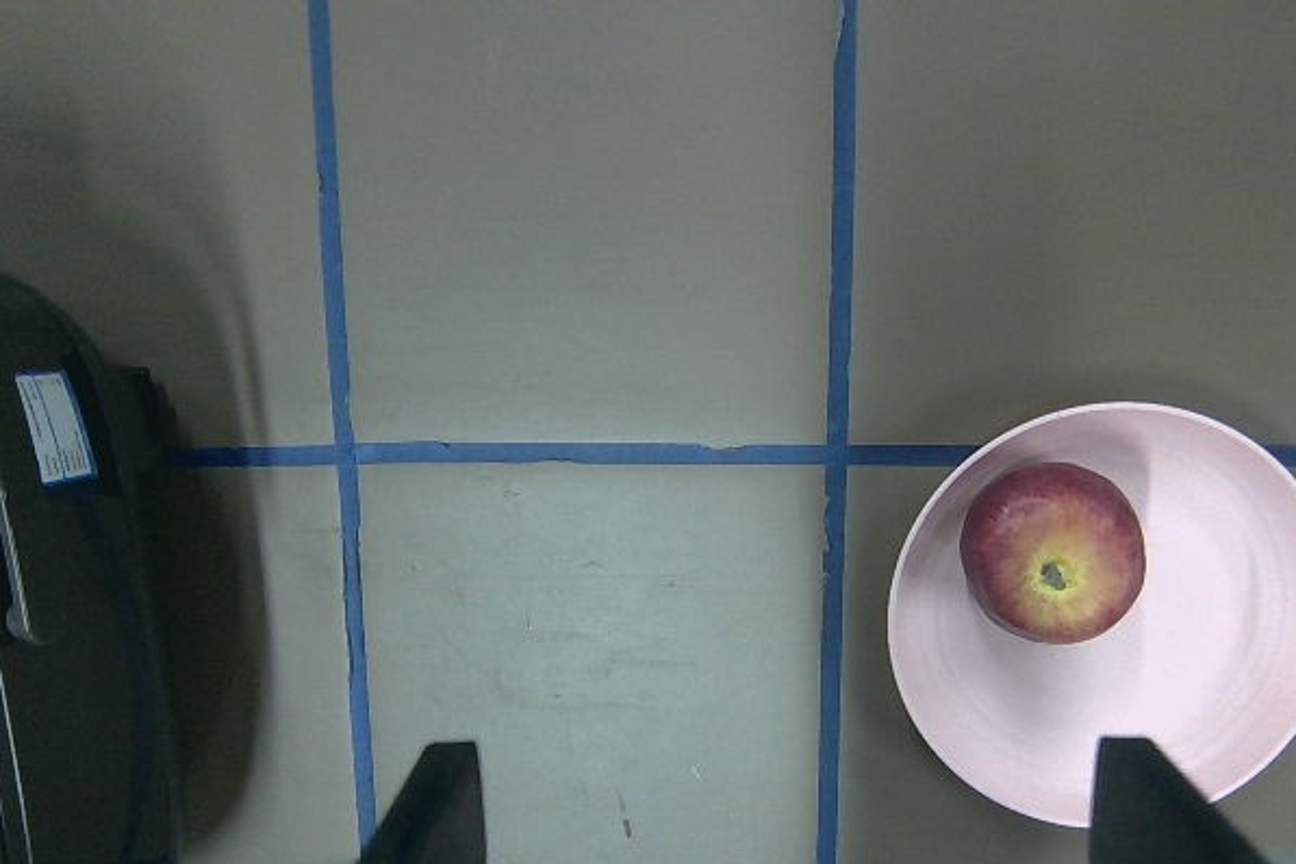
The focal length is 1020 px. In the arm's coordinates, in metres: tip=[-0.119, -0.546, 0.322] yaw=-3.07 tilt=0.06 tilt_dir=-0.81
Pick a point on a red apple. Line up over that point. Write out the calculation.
Red apple: at (1053, 554)
Going straight down, the gripper lands at: (780, 487)
Gap right in the image ~ 0.110 m
Gap up in the image ~ -0.019 m
Image right, in the arm's axes = (cos(yaw), sin(yaw)) = (cos(-3.07), sin(-3.07)) = (-0.997, -0.072)
Image up, in the arm's axes = (-sin(yaw), cos(yaw)) = (0.072, -0.997)
Move = gap right * image right + gap up * image up = 0.110 * (-0.997, -0.072) + (-0.019) * (0.072, -0.997) = (-0.111, 0.011) m
New position = tip + move = (-0.119, -0.546) + (-0.111, 0.011) = (-0.230, -0.535) m
Length of the move = sqrt((-0.111)**2 + 0.011**2) = 0.112 m
Lined up already (within 0.02 m)? 0.112 >= 0.02, so no
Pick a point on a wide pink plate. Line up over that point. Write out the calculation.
Wide pink plate: at (1238, 654)
Going straight down, the gripper lands at: (780, 487)
Gap right in the image ~ 0.214 m
Gap up in the image ~ -0.080 m
Image right, in the arm's axes = (cos(yaw), sin(yaw)) = (cos(-3.07), sin(-3.07)) = (-0.997, -0.072)
Image up, in the arm's axes = (-sin(yaw), cos(yaw)) = (0.072, -0.997)
Move = gap right * image right + gap up * image up = 0.214 * (-0.997, -0.072) + (-0.080) * (0.072, -0.997) = (-0.219, 0.064) m
New position = tip + move = (-0.119, -0.546) + (-0.219, 0.064) = (-0.338, -0.482) m
Length of the move = sqrt((-0.219)**2 + 0.064**2) = 0.228 m
Lined up already (within 0.02 m)? 0.228 >= 0.02, so no
